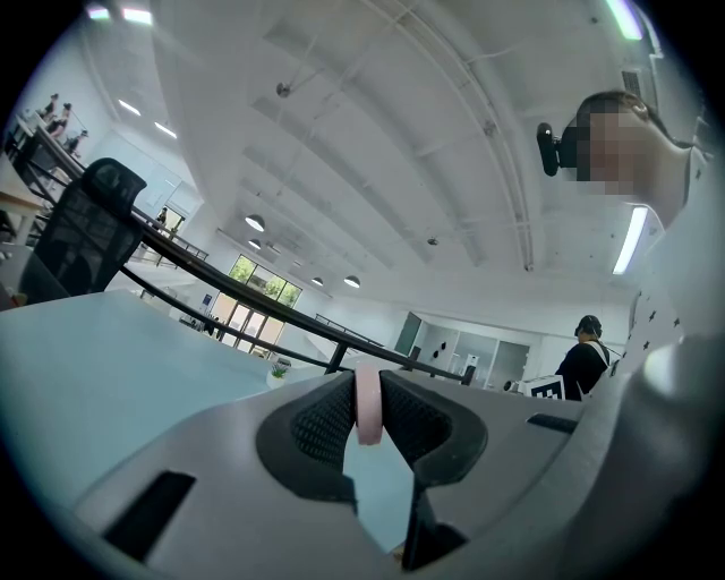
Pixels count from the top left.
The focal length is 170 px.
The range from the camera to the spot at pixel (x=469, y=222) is 2.81m.
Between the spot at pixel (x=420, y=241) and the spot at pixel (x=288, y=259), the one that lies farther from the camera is the spot at pixel (x=288, y=259).
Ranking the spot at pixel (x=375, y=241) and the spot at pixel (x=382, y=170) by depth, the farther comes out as the spot at pixel (x=375, y=241).
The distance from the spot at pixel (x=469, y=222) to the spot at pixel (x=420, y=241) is 1.48m.
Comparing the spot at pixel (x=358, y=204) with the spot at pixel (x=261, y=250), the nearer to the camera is the spot at pixel (x=358, y=204).
